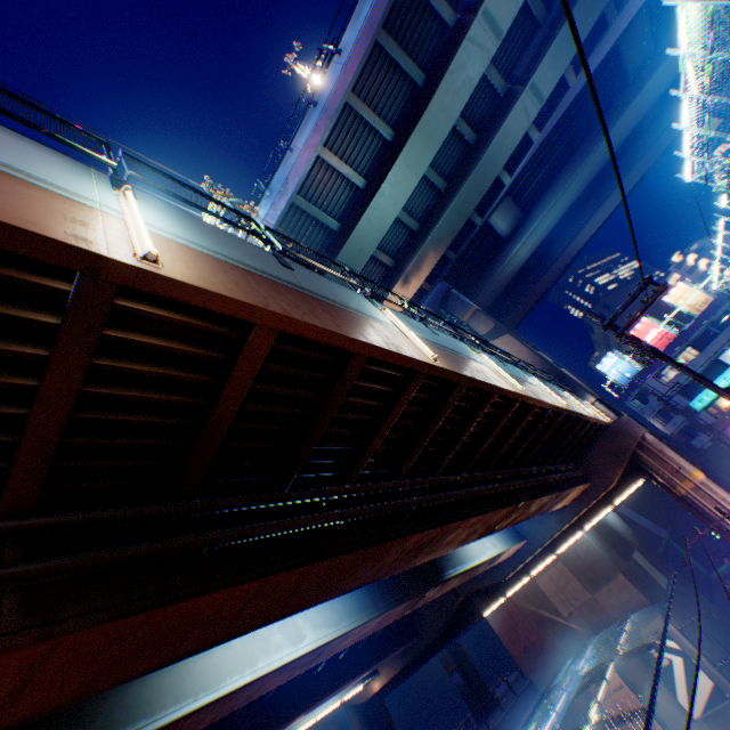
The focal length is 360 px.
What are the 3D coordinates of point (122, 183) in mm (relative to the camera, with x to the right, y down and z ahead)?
(-3191, -2395, 4805)

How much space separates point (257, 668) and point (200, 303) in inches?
393

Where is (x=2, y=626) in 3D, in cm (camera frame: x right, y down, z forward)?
(-346, 250, 349)

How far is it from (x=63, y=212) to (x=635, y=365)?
201ft

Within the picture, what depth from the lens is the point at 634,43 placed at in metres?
26.0

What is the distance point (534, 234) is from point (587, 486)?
21008 millimetres

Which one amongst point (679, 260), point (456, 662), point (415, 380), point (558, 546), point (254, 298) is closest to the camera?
point (254, 298)

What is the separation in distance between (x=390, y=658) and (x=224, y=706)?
79.4 ft

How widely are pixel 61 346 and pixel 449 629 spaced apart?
32.1 m

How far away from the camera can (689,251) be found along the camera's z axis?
248 feet

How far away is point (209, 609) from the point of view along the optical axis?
203 inches

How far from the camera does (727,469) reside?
42.3m

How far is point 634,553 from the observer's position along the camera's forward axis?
3353cm

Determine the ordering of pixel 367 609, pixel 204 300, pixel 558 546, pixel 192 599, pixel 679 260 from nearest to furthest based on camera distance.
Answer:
pixel 204 300
pixel 192 599
pixel 367 609
pixel 558 546
pixel 679 260

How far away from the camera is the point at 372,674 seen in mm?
28125

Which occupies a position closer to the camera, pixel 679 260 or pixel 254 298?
pixel 254 298

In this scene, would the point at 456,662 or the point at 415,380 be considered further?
the point at 456,662

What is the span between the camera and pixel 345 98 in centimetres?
1744

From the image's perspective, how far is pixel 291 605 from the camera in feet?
22.8

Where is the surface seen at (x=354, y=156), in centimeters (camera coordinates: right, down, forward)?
(-58, -1121, 1966)

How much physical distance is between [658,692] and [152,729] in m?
34.4

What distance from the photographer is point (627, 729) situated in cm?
2553

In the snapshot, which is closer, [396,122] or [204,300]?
[204,300]
